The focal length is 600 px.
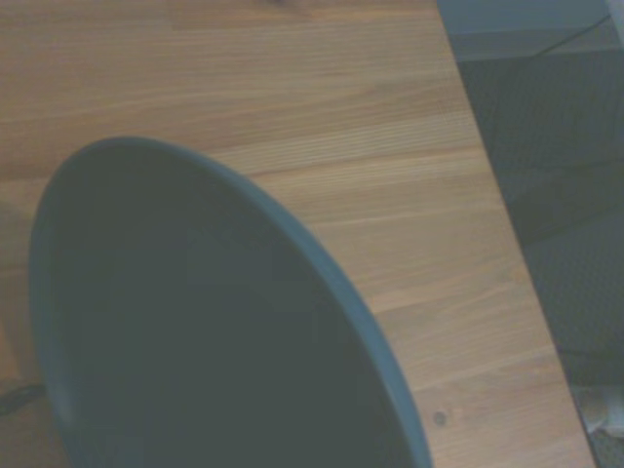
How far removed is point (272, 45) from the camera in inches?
14.60

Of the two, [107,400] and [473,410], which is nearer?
[107,400]

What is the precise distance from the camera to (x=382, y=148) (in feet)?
1.22

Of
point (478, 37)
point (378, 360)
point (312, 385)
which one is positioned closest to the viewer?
point (378, 360)

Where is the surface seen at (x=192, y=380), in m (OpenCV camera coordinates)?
(-0.047, 0.058, 0.242)

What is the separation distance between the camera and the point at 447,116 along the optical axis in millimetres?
391

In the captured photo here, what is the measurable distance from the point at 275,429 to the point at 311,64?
0.24 meters

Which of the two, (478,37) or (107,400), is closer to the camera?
(107,400)

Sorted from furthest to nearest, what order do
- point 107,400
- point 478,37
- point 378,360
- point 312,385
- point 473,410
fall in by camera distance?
point 478,37, point 473,410, point 107,400, point 312,385, point 378,360

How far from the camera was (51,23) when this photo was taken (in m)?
0.34

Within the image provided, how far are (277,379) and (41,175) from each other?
18.7 centimetres

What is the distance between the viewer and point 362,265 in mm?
348

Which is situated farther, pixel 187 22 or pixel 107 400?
pixel 187 22

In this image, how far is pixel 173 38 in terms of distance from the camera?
0.35m

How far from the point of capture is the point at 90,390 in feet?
0.90

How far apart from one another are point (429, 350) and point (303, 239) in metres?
0.22

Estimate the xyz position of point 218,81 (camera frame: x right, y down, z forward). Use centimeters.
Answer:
(-5.4, -9.2, 35.5)

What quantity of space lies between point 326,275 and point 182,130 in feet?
0.75

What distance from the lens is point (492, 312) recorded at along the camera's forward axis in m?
0.36

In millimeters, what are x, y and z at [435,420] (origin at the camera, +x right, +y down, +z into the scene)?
(69, 102, 335)

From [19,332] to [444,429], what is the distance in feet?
0.74

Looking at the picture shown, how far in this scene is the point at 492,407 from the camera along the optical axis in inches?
13.61

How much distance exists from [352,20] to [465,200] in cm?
13.7
